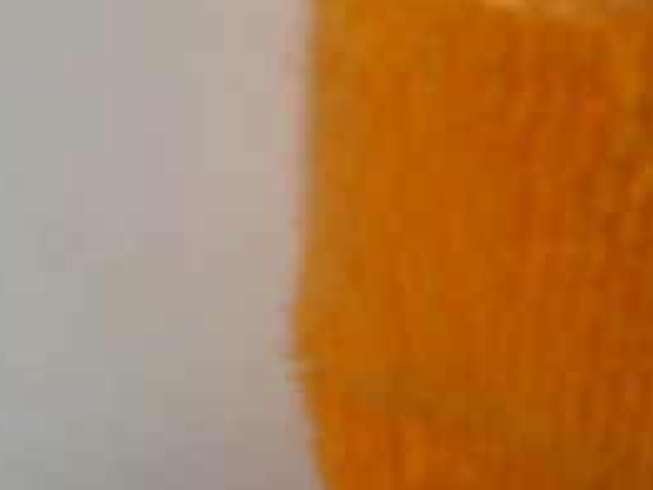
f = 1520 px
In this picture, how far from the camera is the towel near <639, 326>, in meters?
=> 0.105m
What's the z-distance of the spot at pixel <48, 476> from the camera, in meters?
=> 0.121m
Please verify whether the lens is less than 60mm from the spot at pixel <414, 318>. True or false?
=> false
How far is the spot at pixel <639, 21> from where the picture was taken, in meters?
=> 0.101m
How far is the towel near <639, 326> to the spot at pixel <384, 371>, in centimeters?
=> 1.8cm
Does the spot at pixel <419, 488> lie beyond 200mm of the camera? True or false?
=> false
